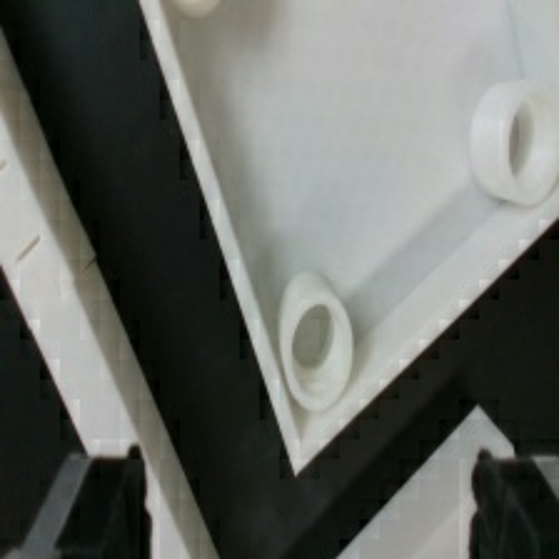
Which is farther from the spot the photo was taken from, the surface at (293, 53) or the surface at (490, 360)?
Answer:
surface at (490, 360)
Which is farther from the spot the photo was taken from, the surface at (465, 53) or the surface at (457, 422)?
Answer:
surface at (457, 422)
What is the depth value of the round socket at (318, 338), in cm? Round it. Just the number.
Answer:
21
How far away from the viewer does the surface at (200, 495) sit, in cm? Round it. Just the number.
Answer:
21
Please report the distance between the lens and the surface at (225, 525). Use cm. Round it. Just the number.
Answer:
21
Camera-to-surface at (405, 435) range, in cm? Round it. Just the number.
Answer:
22
